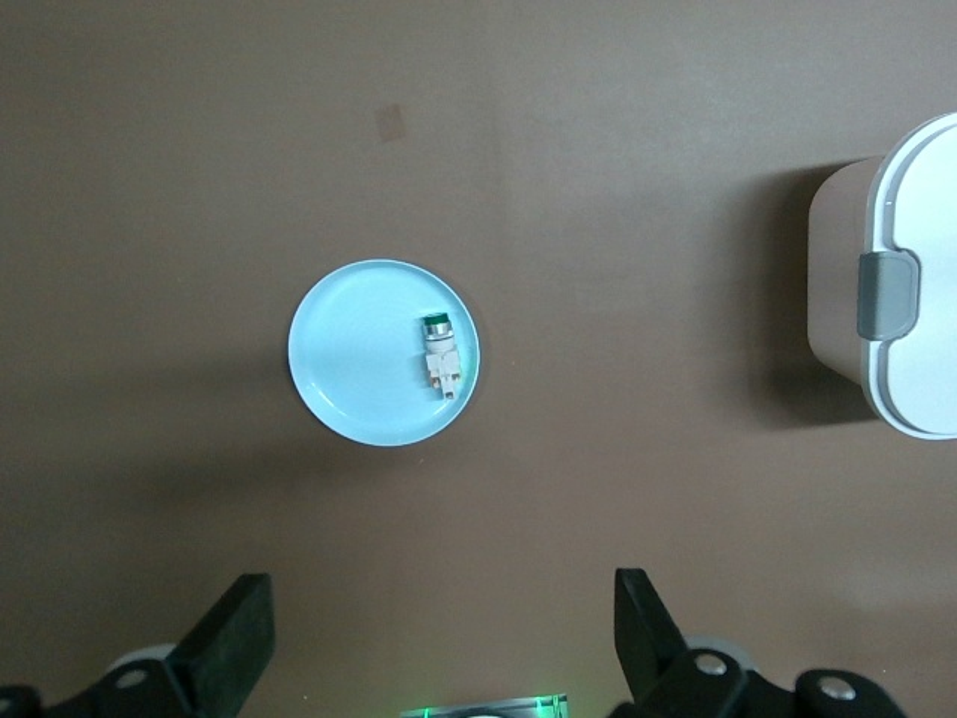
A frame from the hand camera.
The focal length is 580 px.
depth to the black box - Black box not visible.
